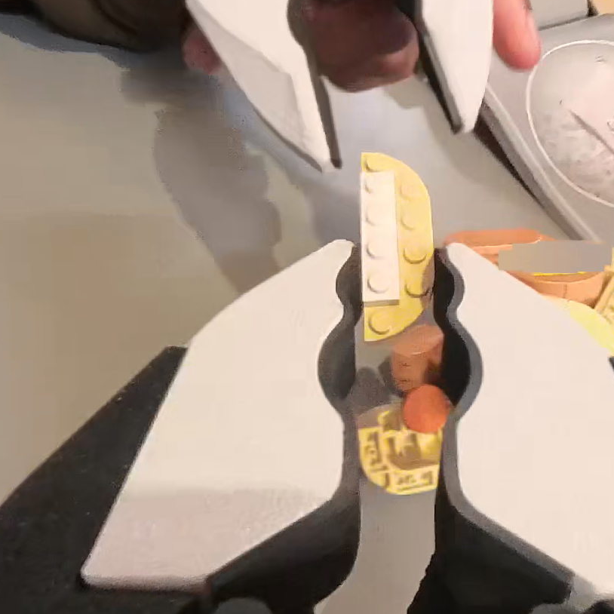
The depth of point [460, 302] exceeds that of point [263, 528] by 3.4 cm.
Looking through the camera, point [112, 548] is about 7.1 cm away.
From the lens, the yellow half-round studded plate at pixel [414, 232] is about 13.7 cm away.
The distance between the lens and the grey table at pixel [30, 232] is 26.2 cm.
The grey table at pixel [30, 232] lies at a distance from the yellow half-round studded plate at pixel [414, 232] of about 18.2 cm.
